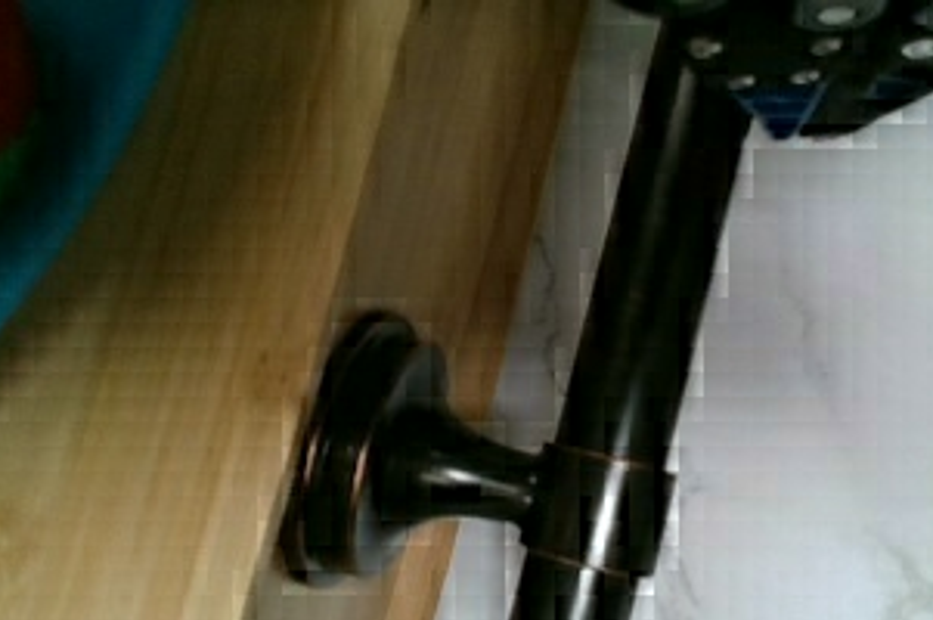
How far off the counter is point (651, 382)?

~9.2 cm

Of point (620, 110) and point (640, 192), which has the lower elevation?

Point (620, 110)

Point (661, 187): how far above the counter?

~9.5 cm

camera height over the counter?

~25.9 cm

